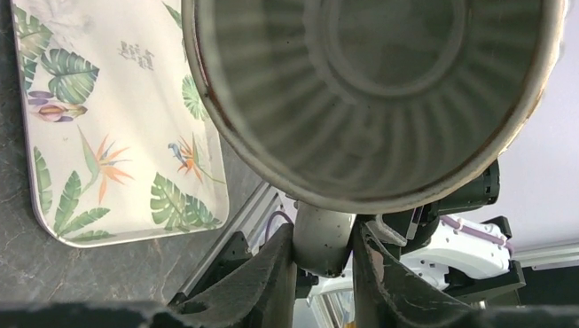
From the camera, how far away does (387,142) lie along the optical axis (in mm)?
115

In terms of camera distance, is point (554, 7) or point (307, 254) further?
point (307, 254)

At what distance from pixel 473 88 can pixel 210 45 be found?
0.07 metres

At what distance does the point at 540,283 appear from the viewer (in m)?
0.85

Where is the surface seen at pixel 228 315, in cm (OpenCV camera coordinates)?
(-1.1, 2.7, 6.7)

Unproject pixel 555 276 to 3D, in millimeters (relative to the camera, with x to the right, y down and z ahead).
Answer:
(631, 266, 835)

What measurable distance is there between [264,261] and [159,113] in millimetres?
466

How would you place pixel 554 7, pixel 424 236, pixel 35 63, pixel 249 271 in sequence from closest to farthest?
1. pixel 554 7
2. pixel 249 271
3. pixel 424 236
4. pixel 35 63

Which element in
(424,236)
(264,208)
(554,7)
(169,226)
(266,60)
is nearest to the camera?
(554,7)

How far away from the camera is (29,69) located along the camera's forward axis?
37.7 cm

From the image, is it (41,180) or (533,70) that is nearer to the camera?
(533,70)

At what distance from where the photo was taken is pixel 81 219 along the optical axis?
38.8cm

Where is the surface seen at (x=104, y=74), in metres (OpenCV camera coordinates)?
(-0.207, -0.101, 0.456)

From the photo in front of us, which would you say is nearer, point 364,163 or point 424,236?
point 364,163

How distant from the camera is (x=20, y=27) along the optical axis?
380mm

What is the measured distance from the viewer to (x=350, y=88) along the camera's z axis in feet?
0.42

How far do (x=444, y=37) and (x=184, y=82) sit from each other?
1.779 feet

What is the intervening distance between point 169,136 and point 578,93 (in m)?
0.68

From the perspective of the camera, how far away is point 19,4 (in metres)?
0.38

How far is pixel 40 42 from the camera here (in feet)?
1.29

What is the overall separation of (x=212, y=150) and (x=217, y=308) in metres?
0.57

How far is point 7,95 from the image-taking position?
0.36 metres

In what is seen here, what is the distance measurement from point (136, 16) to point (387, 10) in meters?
0.50
